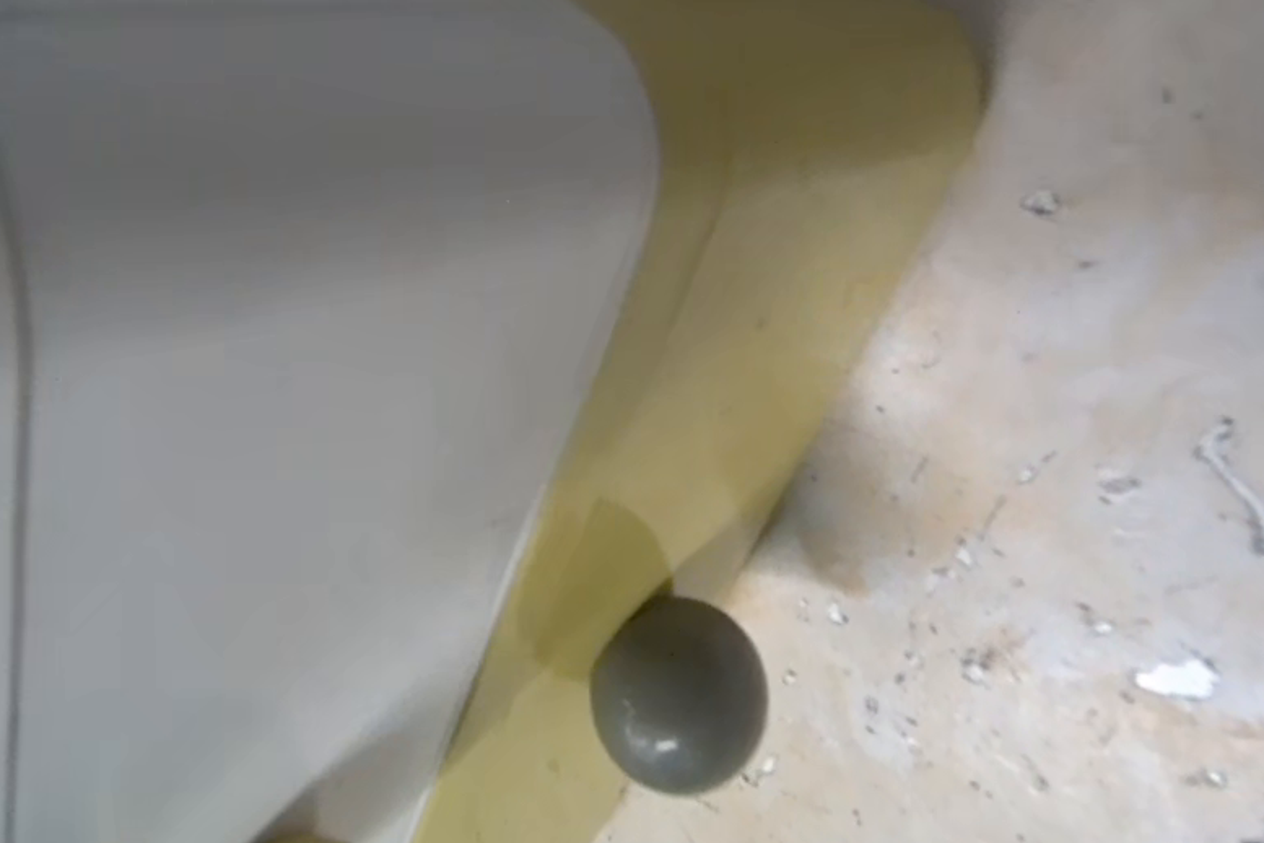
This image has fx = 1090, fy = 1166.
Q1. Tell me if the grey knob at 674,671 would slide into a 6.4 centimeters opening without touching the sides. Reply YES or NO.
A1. YES

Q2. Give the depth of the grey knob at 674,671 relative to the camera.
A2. 16.7 centimeters

